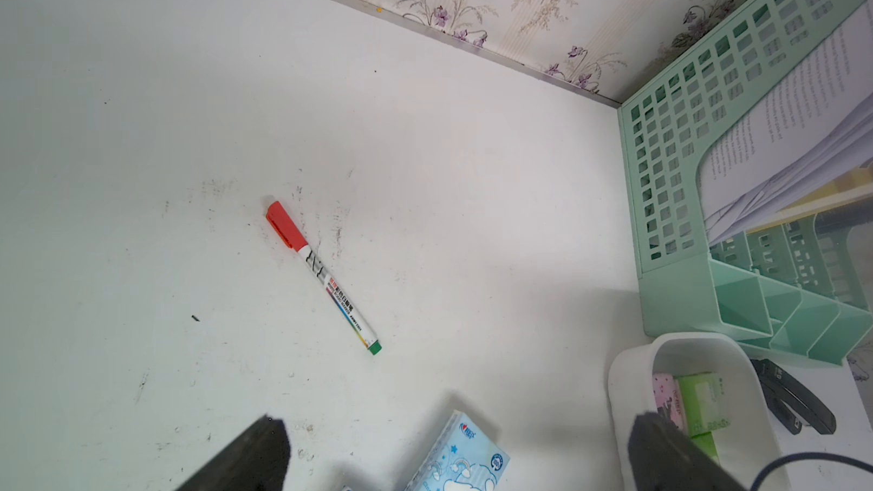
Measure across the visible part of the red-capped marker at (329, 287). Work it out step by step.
Real size ≈ 14.2 cm
Opposite edges: (270, 206), (377, 352)
Size in pixels = √((377 - 270)² + (352 - 206)²) = 181 px
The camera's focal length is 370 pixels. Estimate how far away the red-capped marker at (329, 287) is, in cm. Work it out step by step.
Distance from the camera = focal length · real size / size in pixels = 370 · 14.2 / 181 = 29.0 cm
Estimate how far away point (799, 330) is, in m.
0.488
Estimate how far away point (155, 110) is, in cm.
29.5
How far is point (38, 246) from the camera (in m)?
0.239
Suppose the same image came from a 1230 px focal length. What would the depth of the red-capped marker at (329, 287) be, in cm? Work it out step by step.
Distance from the camera = focal length · real size / size in pixels = 1230 · 14.2 / 181 = 96.5 cm
